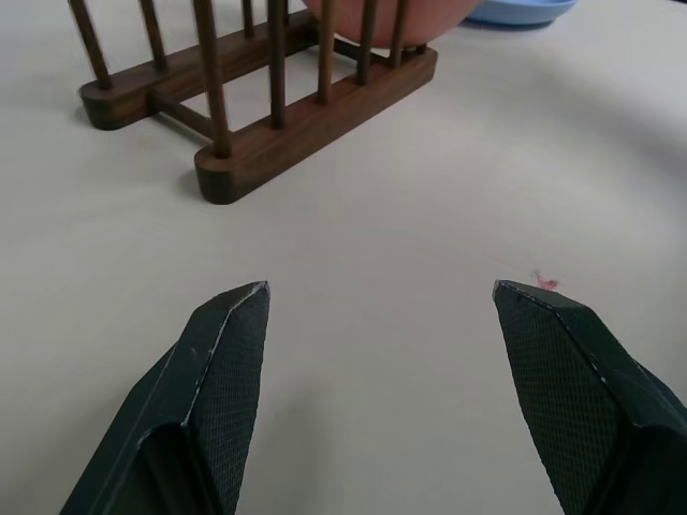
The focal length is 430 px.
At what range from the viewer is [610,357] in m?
0.07

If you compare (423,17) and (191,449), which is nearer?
(191,449)

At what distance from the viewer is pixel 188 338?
7.1 centimetres

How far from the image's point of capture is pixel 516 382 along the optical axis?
0.09 meters

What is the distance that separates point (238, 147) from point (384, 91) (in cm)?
12.1

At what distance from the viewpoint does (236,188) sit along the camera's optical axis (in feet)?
0.70

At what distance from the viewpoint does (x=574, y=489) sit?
68mm

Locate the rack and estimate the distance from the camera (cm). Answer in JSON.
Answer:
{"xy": [267, 138], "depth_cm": 22.3}

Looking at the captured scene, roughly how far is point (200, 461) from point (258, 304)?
4.1 centimetres

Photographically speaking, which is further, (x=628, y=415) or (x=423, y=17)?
(x=423, y=17)

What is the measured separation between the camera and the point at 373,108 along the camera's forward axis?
0.934 feet

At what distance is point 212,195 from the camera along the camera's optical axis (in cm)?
21.3

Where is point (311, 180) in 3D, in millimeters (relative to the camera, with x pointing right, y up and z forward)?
(-18, 44, 239)

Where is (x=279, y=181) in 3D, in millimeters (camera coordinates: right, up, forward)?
(-36, 43, 235)

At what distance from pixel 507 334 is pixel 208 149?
0.565 feet

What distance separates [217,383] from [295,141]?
0.610ft

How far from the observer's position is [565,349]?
0.235 feet
